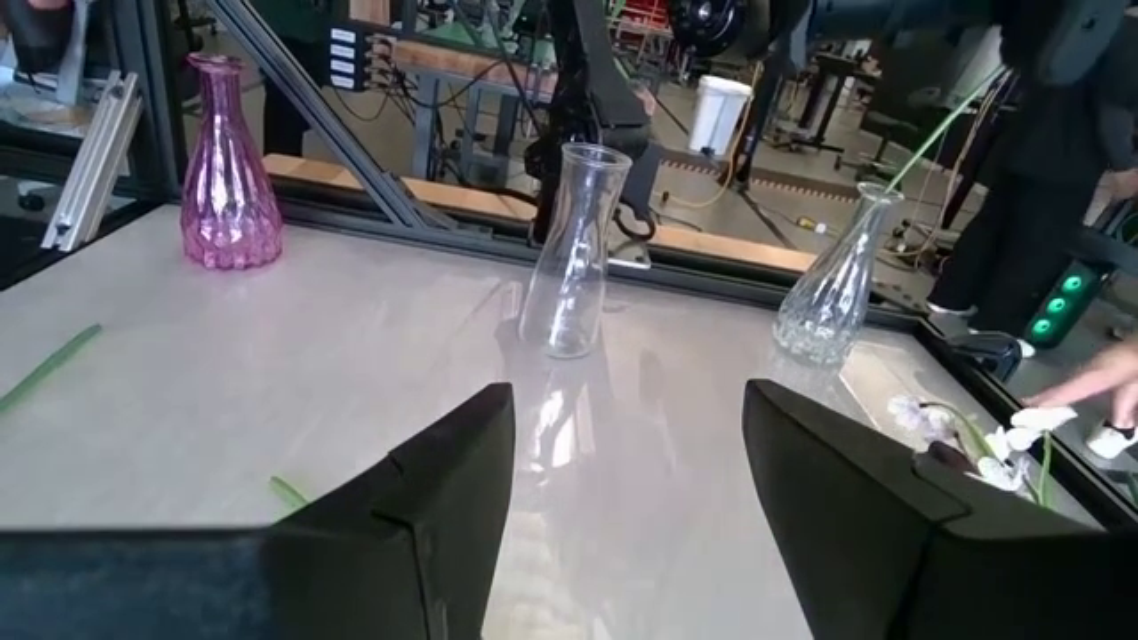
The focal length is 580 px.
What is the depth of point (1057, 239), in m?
2.415
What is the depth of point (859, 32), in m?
0.353
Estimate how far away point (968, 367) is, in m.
0.501
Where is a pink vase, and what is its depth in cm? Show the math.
Pixel: (232, 214)
Edges: (232, 57), (232, 267)
Size in the image = 267 − 57 = 210 px
Actual size ≈ 14.8 cm
Depth = focal length × actual size ÷ size in the image = 580 × 14.8 ÷ 210 = 40.9 cm
